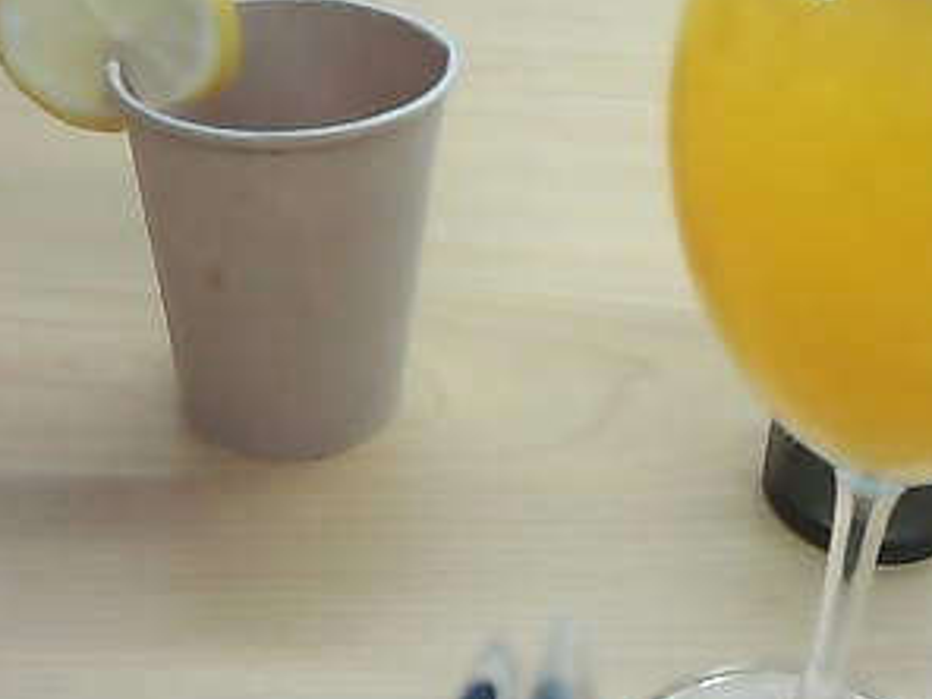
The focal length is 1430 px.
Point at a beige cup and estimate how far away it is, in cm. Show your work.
Position in the image: (284, 184)
Edges: (143, 201), (416, 248)
Size in pixels = √((416 − 143)² + (248 − 201)²) = 277 px
True size ≈ 6.0 cm
Distance = focal length × true size / size in pixels = 1430 × 6.0 / 277 = 31.0 cm
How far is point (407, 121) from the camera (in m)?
0.305
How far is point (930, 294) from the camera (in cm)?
16.8
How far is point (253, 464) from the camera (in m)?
0.341
